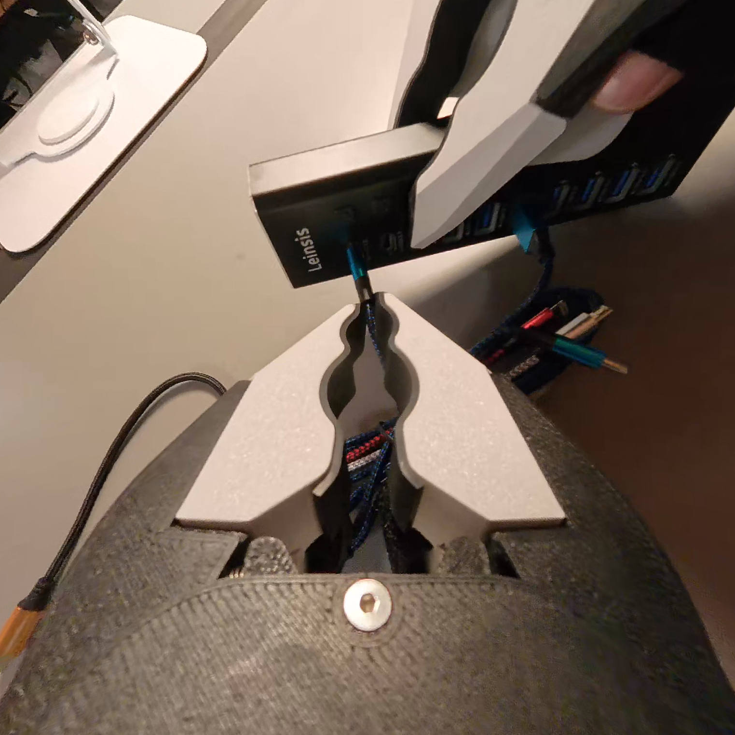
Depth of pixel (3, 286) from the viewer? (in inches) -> 11.2
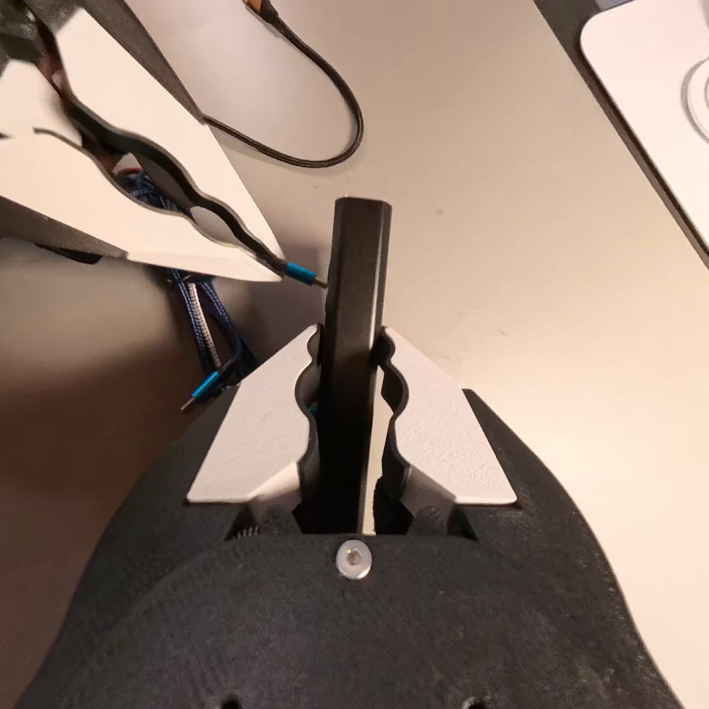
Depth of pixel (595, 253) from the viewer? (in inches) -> 8.2
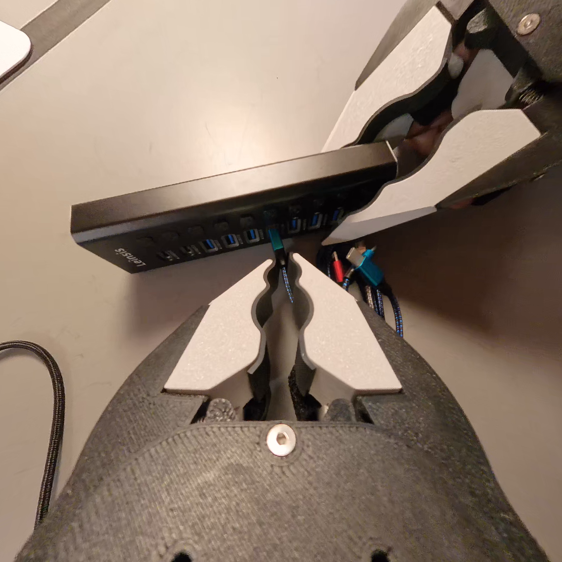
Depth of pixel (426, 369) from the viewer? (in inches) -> 2.7
